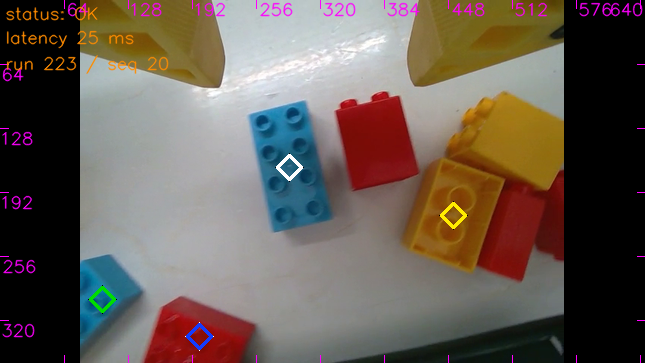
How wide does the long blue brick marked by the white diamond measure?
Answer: Roughly 3.0 cm
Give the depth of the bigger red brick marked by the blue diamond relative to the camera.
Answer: Roughly 15.0 cm
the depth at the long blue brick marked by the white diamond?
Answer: Roughly 15.2 cm
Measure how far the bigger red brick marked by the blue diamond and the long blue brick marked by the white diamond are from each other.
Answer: Roughly 9.8 cm
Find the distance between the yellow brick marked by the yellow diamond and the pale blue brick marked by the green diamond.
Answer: Roughly 18.6 cm
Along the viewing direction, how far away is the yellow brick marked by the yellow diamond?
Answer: Roughly 14.7 cm
